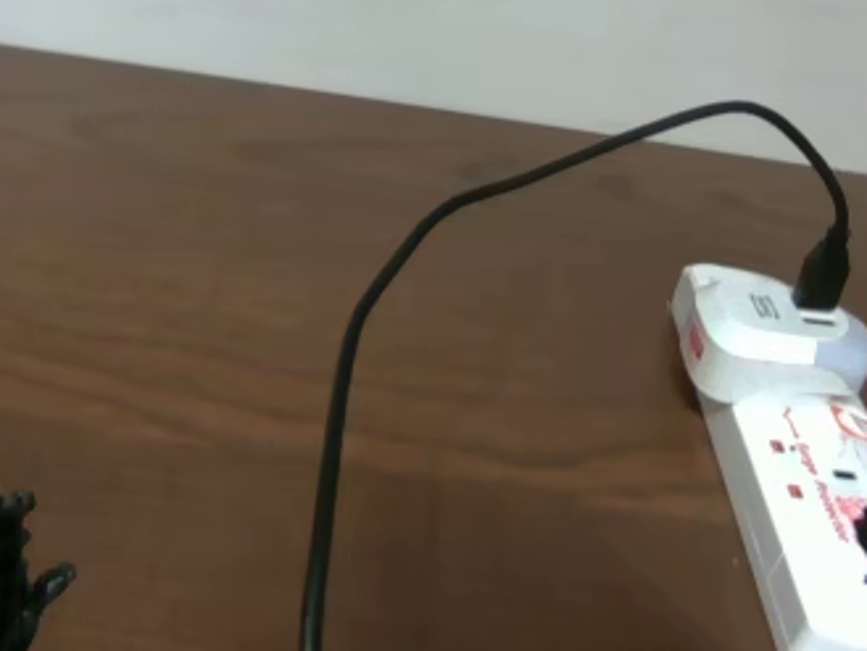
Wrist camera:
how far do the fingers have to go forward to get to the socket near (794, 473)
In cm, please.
About 17.5 centimetres.

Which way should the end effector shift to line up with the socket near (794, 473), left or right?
Right.

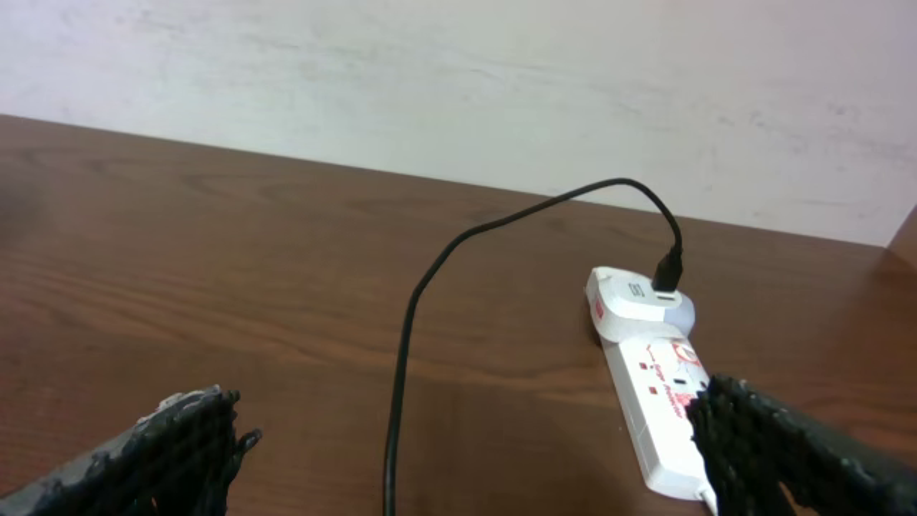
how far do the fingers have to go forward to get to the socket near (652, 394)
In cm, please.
About 16.3 centimetres.

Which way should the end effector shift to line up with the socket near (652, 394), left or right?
Right.

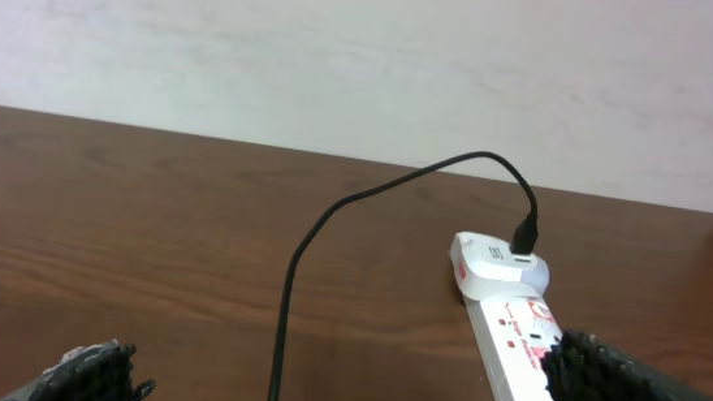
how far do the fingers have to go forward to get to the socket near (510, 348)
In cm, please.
About 16.3 centimetres.

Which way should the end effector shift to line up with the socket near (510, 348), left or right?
Right.

